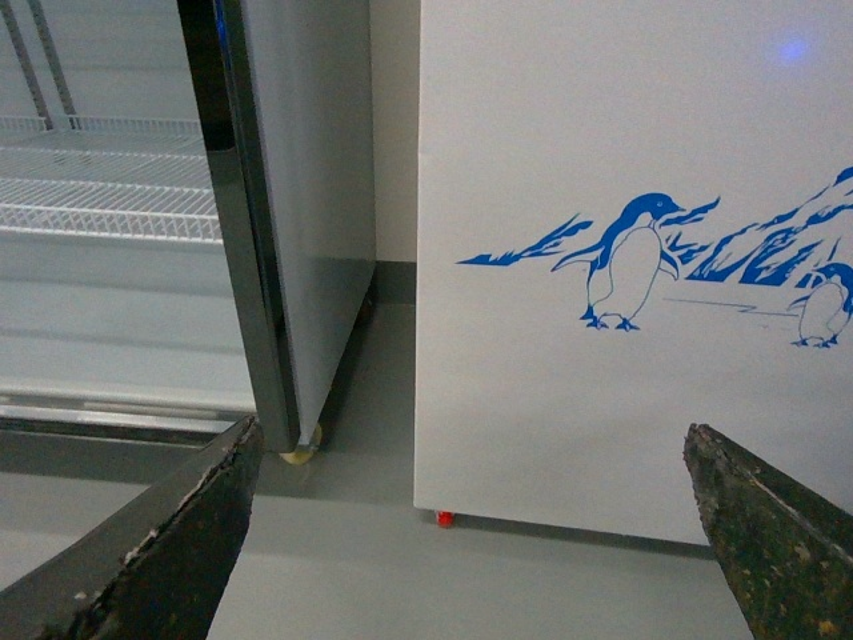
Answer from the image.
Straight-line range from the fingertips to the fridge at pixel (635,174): 342 millimetres.
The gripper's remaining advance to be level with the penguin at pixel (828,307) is 288 millimetres.
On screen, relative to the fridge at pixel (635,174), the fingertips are lower.
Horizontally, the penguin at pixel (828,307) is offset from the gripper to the right.
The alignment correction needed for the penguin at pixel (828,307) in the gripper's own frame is 307 millimetres to the right and 123 millimetres down.
